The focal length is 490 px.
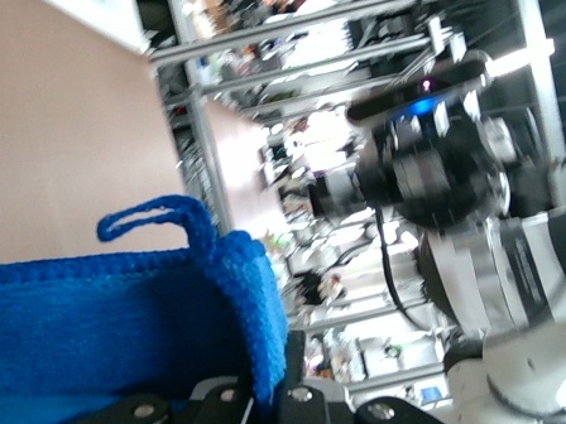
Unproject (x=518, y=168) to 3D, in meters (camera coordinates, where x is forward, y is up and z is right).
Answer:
(0.351, 0.032, 0.174)

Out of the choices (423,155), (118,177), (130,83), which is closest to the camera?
(423,155)

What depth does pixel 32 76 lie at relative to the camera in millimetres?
825

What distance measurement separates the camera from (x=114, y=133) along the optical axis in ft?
3.660

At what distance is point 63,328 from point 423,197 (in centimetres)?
23.1

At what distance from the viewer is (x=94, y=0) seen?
122.4 cm

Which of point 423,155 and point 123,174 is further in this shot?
point 123,174

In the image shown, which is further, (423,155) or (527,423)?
(527,423)

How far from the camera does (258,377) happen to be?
5.00 inches

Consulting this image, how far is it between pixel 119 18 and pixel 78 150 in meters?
0.647

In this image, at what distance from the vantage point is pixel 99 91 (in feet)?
3.546

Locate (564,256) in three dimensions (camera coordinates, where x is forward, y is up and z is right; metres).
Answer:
(0.338, -0.032, 0.200)

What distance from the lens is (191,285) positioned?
195 mm

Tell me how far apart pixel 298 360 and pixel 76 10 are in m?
1.176

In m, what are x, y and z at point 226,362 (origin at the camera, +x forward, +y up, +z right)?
(0.196, -0.059, -0.022)

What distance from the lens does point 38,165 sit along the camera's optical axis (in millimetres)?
782

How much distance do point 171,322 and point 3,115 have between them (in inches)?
26.50

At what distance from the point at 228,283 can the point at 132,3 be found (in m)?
1.623

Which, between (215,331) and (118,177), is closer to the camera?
(215,331)

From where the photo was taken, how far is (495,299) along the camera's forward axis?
352 millimetres

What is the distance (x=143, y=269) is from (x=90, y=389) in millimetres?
46

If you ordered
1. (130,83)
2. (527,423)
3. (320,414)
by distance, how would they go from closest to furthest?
1. (320,414)
2. (527,423)
3. (130,83)

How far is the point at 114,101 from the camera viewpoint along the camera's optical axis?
3.809 feet
